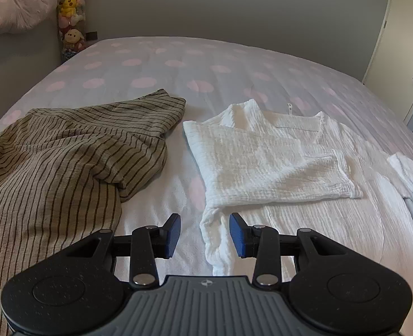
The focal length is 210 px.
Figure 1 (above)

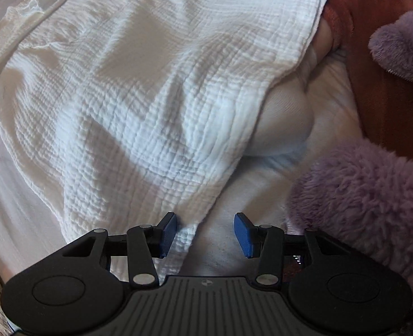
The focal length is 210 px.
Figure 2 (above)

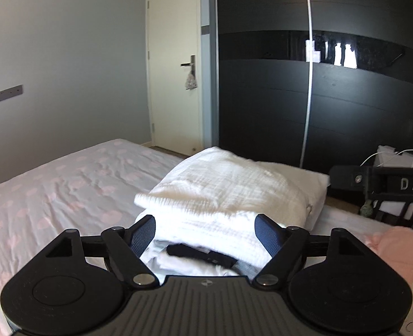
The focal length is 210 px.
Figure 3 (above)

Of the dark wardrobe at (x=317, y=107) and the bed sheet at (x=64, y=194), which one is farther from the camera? The dark wardrobe
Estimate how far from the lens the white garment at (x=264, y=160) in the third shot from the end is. Approximately 13.5 inches
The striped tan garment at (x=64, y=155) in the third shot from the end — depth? Approximately 8.7 inches
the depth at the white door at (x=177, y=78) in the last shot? Approximately 75.0 inches
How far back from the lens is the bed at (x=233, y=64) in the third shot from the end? Approximately 27.3 inches
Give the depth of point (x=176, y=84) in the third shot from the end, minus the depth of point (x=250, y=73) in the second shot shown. 8.1 inches
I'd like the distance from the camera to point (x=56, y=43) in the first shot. Approximately 48.1 inches
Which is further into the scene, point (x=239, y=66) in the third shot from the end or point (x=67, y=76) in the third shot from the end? Point (x=239, y=66) in the third shot from the end
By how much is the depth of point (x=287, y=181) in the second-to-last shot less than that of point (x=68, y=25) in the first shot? 30.1 inches
